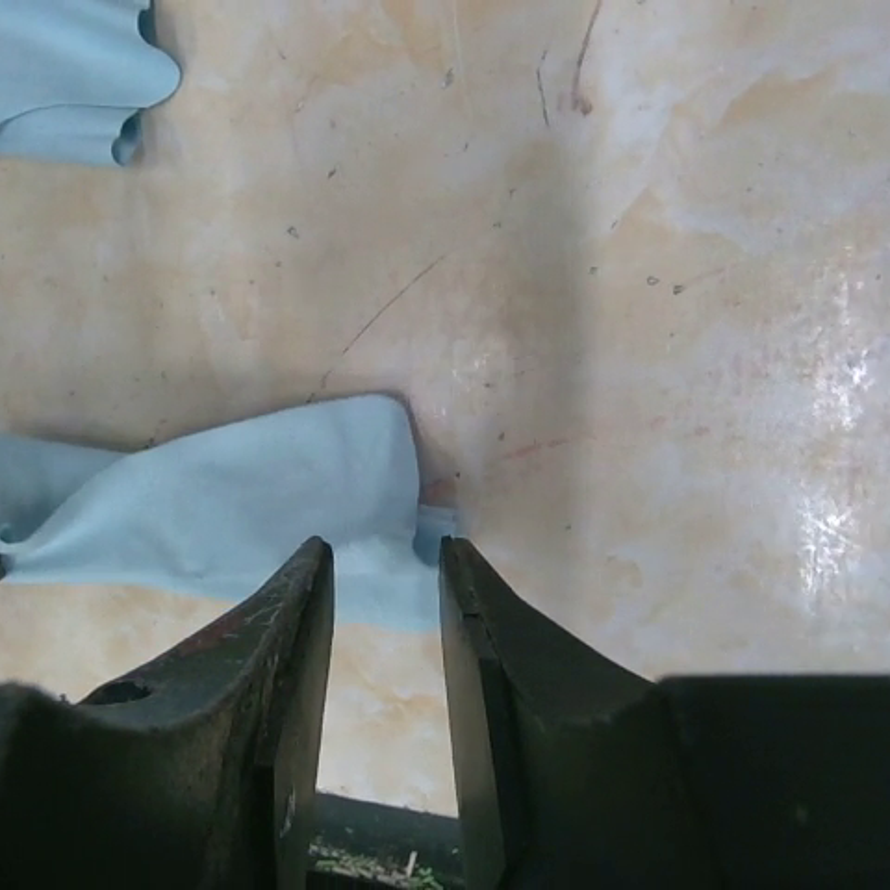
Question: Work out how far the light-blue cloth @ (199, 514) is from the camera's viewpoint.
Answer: 18.8 centimetres

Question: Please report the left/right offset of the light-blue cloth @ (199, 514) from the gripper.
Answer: 5.0 centimetres left

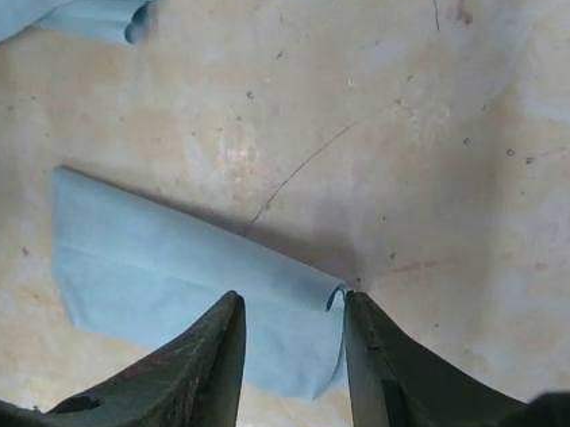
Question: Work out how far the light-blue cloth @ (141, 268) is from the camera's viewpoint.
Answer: 21.5 centimetres

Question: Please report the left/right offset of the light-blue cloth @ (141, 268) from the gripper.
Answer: 6.5 centimetres left

